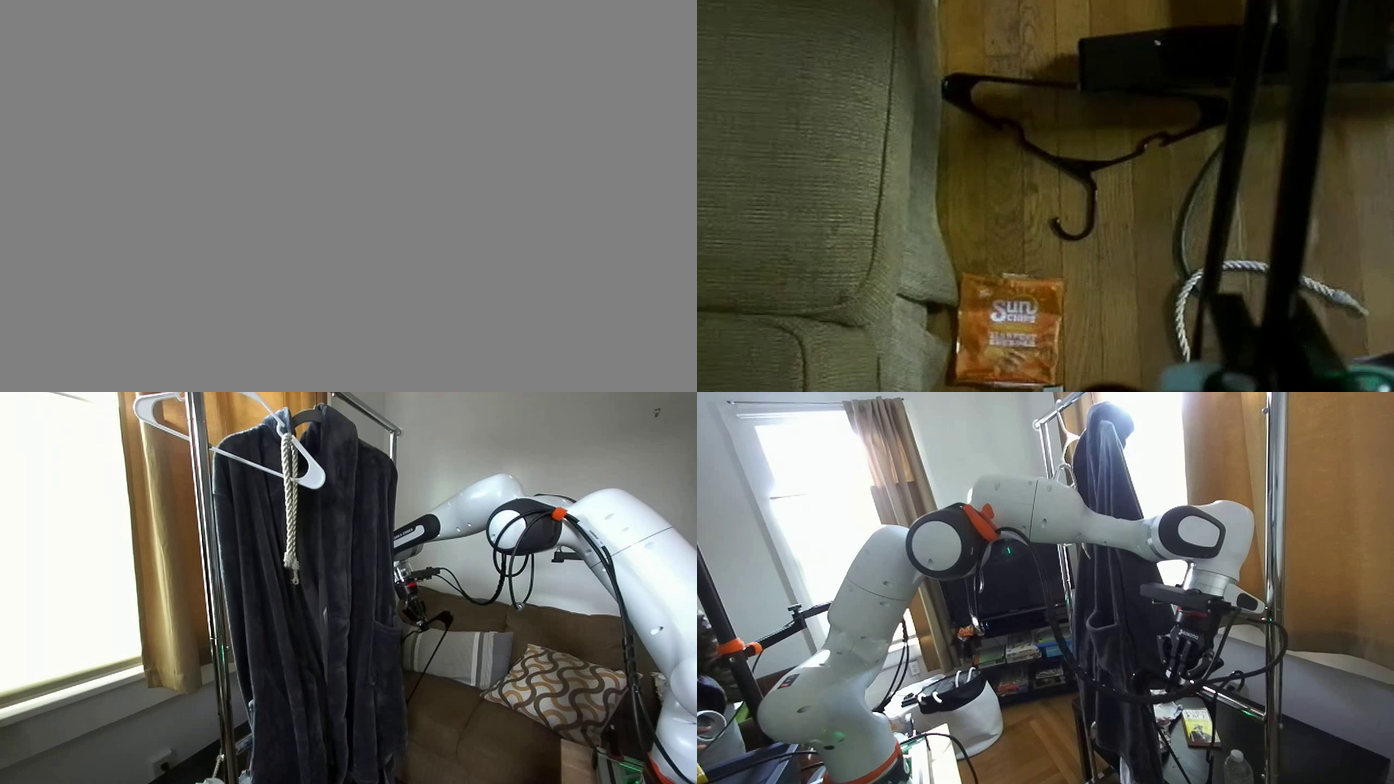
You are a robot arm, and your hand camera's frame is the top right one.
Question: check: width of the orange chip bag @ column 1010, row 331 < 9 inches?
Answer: Yes

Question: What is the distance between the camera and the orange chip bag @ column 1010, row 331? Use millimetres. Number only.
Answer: 1159

